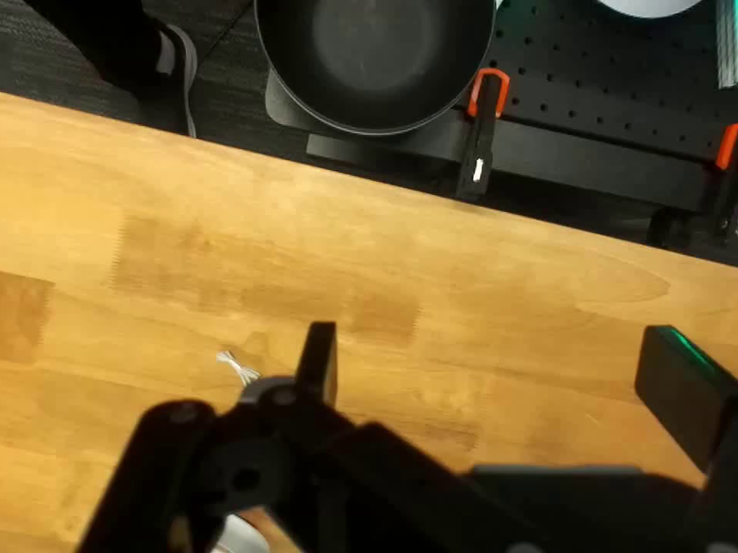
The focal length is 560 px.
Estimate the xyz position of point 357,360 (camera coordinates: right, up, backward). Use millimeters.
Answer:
(-11, -77, -518)

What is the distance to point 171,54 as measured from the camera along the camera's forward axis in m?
1.260

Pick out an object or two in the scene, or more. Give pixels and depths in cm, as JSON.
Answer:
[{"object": "black pan", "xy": [376, 46], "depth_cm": 56.6}]

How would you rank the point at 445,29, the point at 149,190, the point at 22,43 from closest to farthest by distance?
the point at 149,190
the point at 445,29
the point at 22,43

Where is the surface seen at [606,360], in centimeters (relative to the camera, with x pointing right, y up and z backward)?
(22.5, -8.0, -52.8)

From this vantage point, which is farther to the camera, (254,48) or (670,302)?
(254,48)

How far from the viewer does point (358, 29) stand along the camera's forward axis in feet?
1.850

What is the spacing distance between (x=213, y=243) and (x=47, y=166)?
15.3 centimetres

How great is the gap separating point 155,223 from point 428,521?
18.62 inches

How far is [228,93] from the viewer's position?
134.5 centimetres

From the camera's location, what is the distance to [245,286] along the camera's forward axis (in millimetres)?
507

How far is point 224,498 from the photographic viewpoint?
112mm

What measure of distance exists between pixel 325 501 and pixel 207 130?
4.460ft

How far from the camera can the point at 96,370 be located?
1.664 feet

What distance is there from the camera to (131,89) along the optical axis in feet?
4.153

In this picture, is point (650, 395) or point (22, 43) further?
point (22, 43)

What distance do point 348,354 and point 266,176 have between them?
0.176 m

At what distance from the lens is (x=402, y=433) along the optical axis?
0.525 m
